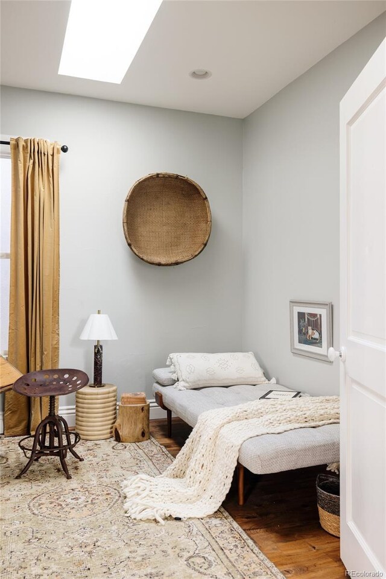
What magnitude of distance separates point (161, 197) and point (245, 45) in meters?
1.47

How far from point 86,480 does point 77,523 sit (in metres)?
0.53

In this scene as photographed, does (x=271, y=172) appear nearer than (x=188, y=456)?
No

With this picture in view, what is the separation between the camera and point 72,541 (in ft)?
6.94

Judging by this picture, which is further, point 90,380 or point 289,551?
point 90,380

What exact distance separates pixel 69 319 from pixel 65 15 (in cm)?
220

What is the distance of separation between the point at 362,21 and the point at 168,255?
7.30ft

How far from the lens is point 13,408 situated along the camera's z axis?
367 centimetres

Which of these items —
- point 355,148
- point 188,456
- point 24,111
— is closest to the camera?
point 355,148

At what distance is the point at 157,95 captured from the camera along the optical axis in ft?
13.0

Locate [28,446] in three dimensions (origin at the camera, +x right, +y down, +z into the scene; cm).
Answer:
(-117, 112, 340)

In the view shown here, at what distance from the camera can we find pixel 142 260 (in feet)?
13.4

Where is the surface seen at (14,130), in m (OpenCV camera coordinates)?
(-1.42, -1.27, 3.81)

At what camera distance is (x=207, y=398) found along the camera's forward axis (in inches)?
131

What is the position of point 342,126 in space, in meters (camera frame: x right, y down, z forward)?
(0.63, -0.68, 2.00)

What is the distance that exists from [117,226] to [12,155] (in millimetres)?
988

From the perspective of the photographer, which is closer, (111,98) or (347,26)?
(347,26)

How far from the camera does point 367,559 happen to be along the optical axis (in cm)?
168

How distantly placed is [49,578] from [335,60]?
333cm

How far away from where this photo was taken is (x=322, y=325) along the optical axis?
3.31 metres

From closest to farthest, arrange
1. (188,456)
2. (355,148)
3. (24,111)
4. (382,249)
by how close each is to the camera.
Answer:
1. (382,249)
2. (355,148)
3. (188,456)
4. (24,111)

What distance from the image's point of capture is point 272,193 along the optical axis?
157 inches

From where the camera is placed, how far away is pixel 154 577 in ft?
6.10
